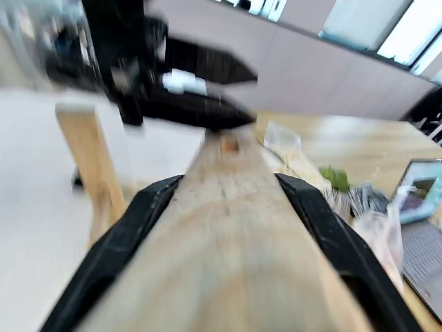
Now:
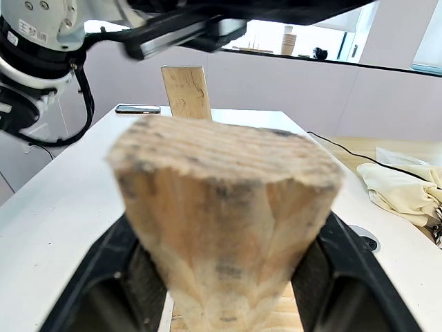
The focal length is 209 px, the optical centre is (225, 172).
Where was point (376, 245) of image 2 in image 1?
hidden
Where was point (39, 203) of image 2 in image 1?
out of view
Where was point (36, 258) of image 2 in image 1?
out of view
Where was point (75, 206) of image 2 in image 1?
out of view
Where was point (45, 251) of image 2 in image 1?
out of view
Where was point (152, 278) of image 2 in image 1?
on the gripper
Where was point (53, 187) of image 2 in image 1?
out of view
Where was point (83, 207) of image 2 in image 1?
out of view
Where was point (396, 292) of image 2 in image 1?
on the gripper
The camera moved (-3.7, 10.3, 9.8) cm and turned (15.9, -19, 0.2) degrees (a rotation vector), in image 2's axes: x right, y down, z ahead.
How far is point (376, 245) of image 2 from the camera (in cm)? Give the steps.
Same point in image 1: hidden, so can't triangulate
Depth ≈ 32.3 cm
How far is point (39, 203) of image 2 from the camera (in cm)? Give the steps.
Same point in image 1: out of view, so can't triangulate
Depth ≈ 34.1 cm
